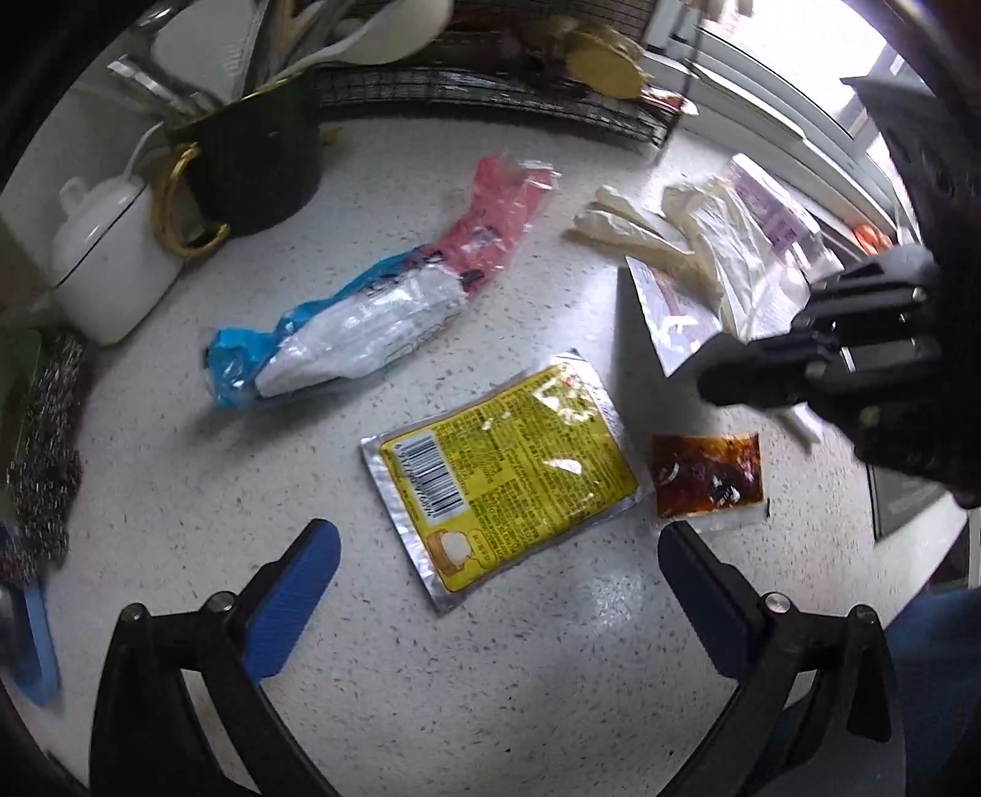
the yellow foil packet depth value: 6 inches.
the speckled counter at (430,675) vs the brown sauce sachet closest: The speckled counter.
